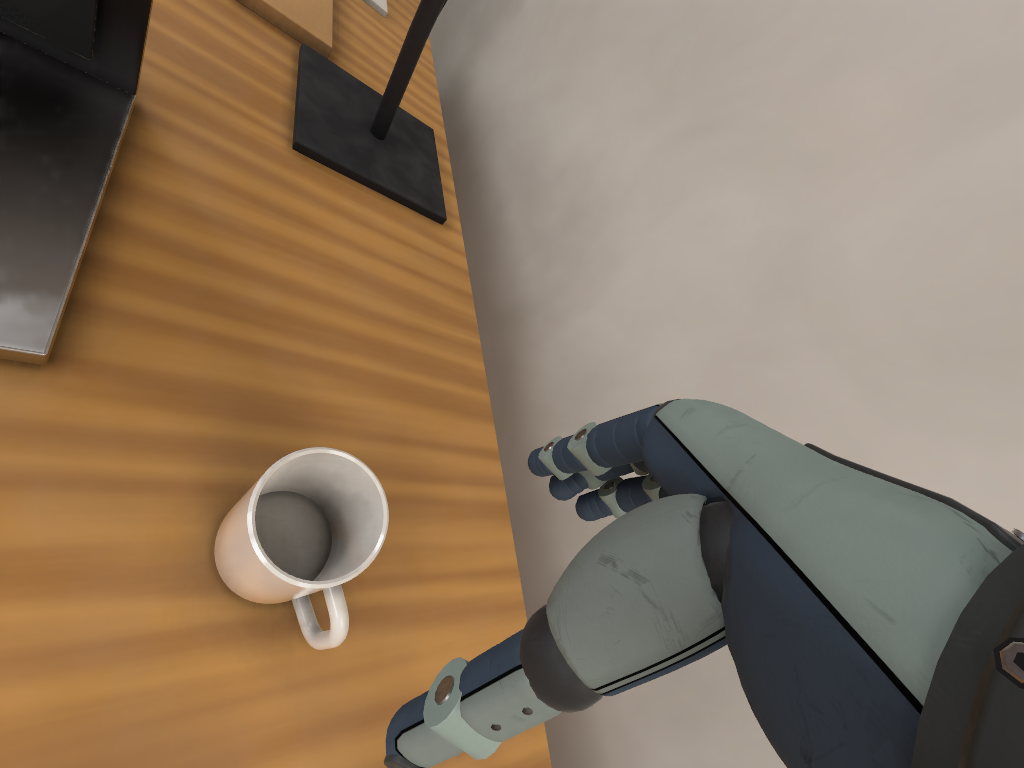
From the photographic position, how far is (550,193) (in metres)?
1.07

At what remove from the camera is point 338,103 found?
2.035 feet

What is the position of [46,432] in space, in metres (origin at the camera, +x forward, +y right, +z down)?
(0.283, -0.297, 0.031)

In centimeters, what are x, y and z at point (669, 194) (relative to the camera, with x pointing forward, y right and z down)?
(81.9, 29.1, -35.0)

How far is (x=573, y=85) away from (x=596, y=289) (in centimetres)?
56.5

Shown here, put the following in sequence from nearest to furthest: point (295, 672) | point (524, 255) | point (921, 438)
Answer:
point (295, 672) → point (921, 438) → point (524, 255)

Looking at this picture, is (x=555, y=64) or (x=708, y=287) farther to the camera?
(x=555, y=64)

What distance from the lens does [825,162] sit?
63.4 cm

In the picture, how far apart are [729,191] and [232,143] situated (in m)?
0.71

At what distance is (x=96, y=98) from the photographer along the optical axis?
38.7 centimetres

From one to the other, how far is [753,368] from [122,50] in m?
0.79

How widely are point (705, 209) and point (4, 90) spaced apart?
2.746 feet

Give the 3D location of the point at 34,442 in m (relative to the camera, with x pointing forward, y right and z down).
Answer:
(0.277, -0.298, 0.037)

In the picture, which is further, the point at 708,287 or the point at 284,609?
the point at 708,287

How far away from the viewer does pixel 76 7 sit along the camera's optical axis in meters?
0.34

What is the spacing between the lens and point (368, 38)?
2.585 feet

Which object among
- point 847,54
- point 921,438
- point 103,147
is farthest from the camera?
point 847,54

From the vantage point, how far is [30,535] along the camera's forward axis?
0.849 ft

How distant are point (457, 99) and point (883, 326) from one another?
148.9 centimetres

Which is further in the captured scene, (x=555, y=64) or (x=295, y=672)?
(x=555, y=64)

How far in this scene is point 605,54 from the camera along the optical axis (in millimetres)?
1019

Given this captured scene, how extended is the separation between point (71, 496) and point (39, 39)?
0.38 meters

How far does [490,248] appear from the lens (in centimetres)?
121.4
